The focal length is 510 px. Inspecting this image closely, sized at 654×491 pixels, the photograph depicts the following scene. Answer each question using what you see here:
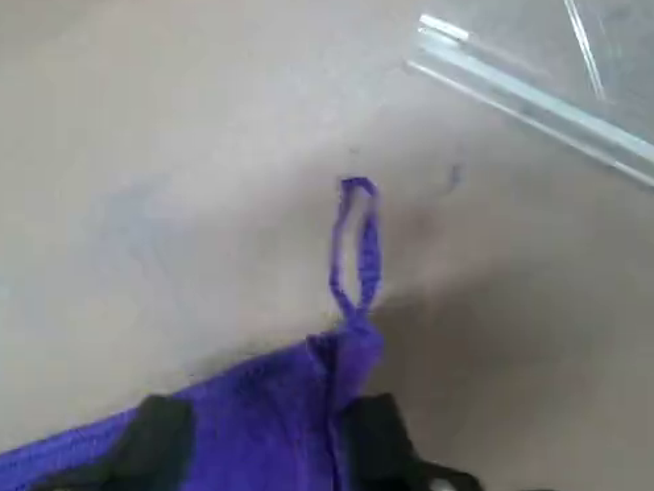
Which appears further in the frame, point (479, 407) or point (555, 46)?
point (479, 407)

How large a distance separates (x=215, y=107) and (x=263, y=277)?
2.67 inches

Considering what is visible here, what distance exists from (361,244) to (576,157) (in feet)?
0.27

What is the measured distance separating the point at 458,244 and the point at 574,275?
0.141ft

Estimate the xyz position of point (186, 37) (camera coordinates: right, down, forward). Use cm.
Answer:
(-5.3, -7.8, 19.0)

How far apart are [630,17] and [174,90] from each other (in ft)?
0.53

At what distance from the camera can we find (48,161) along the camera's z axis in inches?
7.99

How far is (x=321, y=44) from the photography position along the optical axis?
18.6cm

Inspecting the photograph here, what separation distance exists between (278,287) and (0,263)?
0.12m

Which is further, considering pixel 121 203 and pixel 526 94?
pixel 121 203

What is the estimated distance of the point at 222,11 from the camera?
187 mm

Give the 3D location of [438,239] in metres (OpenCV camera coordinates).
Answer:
(0.041, -0.002, 0.192)

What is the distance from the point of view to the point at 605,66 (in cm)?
17.7

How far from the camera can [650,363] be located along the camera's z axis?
19.1 centimetres

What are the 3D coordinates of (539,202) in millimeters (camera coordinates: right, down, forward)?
(76, -15, 186)

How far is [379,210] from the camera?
0.19m

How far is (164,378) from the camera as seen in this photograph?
0.21 meters

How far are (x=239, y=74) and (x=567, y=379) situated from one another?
168mm

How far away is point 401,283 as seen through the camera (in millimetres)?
196

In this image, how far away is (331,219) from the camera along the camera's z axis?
0.20 metres
